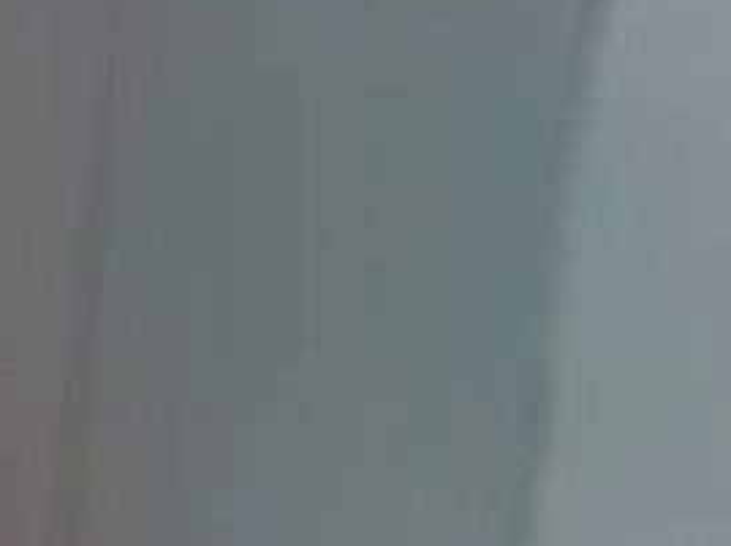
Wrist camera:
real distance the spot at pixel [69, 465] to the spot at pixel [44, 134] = 11.0 cm.
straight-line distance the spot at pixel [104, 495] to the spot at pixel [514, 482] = 36.1 cm.
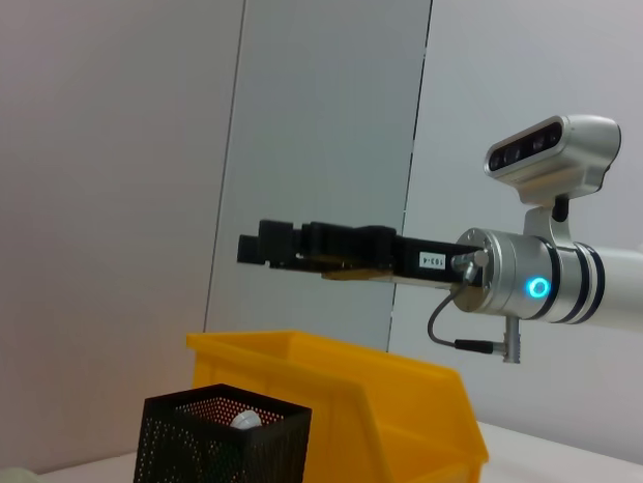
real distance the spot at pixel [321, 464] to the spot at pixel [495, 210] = 57.2 cm.
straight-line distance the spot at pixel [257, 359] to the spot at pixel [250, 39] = 35.7 cm.
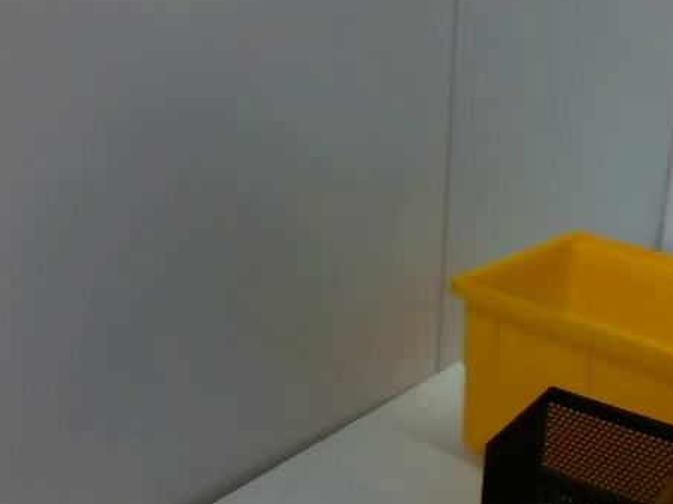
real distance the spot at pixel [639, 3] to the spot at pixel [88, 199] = 57.7 cm.
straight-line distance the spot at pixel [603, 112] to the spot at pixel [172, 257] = 48.2 cm.
